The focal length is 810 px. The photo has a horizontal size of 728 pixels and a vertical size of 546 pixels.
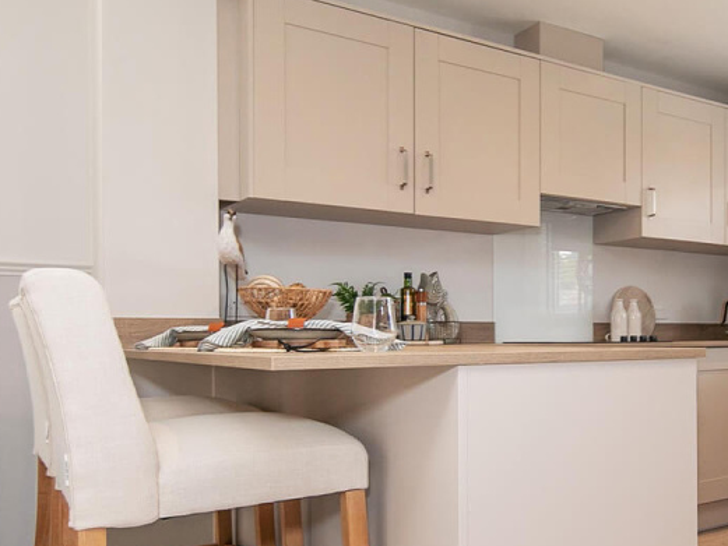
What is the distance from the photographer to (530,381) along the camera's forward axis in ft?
4.81

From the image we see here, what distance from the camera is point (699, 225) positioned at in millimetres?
3930

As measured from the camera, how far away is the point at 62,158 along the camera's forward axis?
3.02 meters

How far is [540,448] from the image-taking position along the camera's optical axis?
1.46 meters

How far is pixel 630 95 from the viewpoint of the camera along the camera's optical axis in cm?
376

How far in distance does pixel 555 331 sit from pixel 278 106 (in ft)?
5.90

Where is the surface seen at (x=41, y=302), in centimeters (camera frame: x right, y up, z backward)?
(-51, -5, -148)

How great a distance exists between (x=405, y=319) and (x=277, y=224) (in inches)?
24.9

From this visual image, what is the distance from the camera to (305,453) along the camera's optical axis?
1543 millimetres

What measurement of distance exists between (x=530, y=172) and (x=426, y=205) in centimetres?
55

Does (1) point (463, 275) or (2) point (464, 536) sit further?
(1) point (463, 275)

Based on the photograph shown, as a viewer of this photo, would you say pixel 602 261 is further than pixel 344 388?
Yes

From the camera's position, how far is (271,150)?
2.94 metres

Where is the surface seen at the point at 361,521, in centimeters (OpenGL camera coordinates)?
(0, -47, -156)

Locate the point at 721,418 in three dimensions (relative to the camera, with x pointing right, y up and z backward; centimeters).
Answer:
(167, -68, -355)

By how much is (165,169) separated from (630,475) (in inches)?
74.8

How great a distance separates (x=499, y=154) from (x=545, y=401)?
206cm

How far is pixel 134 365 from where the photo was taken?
2.91 metres

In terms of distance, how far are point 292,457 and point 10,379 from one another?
169 centimetres

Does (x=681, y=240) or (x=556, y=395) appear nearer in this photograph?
(x=556, y=395)

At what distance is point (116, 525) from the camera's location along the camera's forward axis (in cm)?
144

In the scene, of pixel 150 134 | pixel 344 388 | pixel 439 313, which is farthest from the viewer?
pixel 439 313

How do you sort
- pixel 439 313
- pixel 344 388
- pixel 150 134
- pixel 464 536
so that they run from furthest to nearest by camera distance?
pixel 439 313
pixel 150 134
pixel 344 388
pixel 464 536
